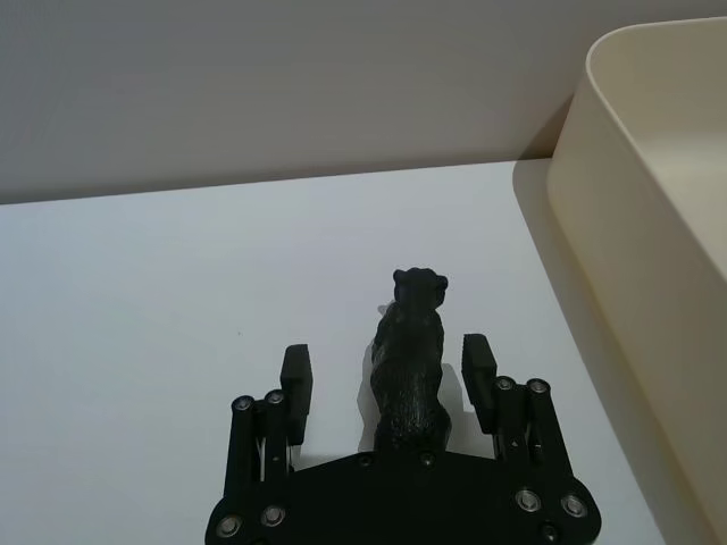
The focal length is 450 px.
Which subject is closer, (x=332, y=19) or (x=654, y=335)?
(x=654, y=335)

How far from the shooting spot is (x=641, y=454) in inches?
7.95

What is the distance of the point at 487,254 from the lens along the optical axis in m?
0.26

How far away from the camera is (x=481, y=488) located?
0.12 m

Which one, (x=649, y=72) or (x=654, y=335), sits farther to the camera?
(x=649, y=72)

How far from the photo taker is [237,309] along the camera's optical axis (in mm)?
242

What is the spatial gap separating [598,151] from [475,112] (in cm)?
8.8

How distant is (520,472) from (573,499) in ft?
0.04

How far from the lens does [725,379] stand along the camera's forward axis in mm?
151

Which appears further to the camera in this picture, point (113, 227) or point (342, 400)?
point (113, 227)

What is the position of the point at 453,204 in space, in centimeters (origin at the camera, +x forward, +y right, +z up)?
(28.2, 5.8, 4.4)

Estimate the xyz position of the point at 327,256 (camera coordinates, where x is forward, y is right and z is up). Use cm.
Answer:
(26.0, -2.0, 1.1)

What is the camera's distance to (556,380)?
0.22 m

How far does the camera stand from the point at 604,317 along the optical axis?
0.23 m

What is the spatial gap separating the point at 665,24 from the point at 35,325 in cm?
36.1

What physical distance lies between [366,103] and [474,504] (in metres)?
0.22

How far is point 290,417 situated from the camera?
0.15m
